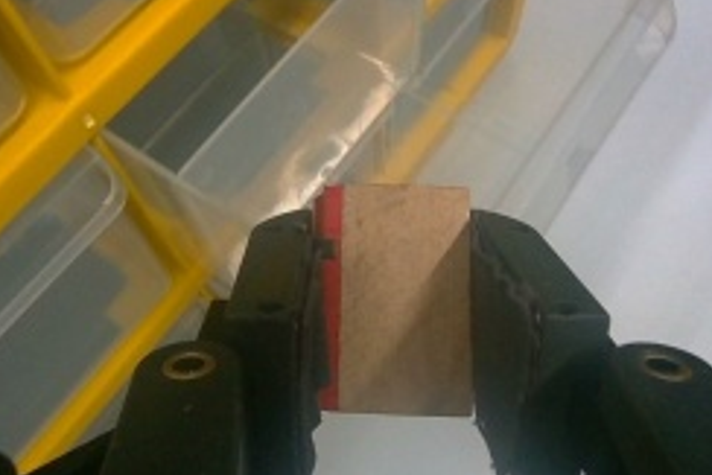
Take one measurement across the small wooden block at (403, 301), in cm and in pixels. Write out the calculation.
Actual size ~ 1.9 cm
Edge pixels: (342, 301), (468, 301)
Size in pixels = 468 - 342 = 126 px
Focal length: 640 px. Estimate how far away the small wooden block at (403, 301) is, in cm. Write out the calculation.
Depth = focal length * actual size / size in pixels = 640 * 1.9 / 126 = 9.7 cm
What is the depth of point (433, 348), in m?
0.093
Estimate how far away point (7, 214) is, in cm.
14.0
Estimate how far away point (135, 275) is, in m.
0.200
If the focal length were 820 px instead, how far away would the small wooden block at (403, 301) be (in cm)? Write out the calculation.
Depth = focal length * actual size / size in pixels = 820 * 1.9 / 126 = 12.4 cm
